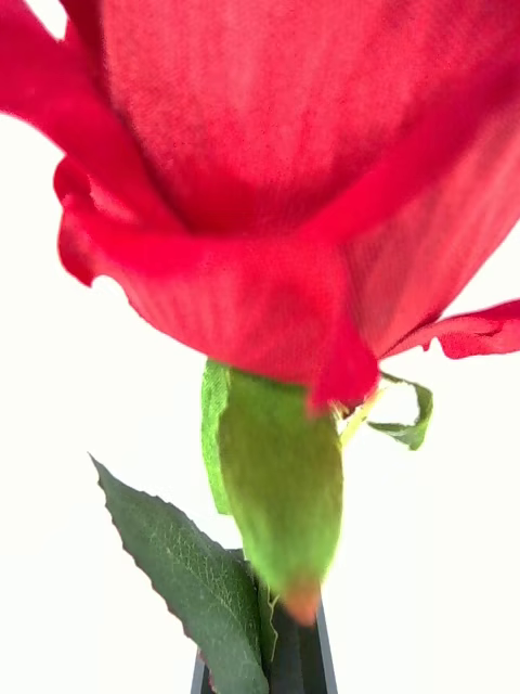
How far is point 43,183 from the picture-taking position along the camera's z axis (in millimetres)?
137

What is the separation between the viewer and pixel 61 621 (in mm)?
172

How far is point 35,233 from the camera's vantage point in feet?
0.461

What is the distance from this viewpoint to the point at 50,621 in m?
0.173

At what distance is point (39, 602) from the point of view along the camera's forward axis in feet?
0.564

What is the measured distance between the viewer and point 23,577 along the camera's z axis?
17.1cm

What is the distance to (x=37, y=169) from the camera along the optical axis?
136mm
